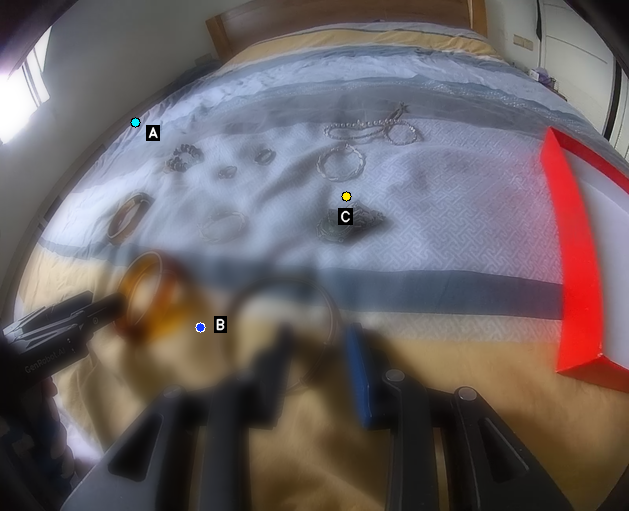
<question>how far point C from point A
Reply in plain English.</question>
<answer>Straight line: 107.0 cm.</answer>
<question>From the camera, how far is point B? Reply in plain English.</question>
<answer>Depth: 13.0 cm.</answer>
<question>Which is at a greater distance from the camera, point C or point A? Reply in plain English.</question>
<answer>Point A lies farther out.</answer>
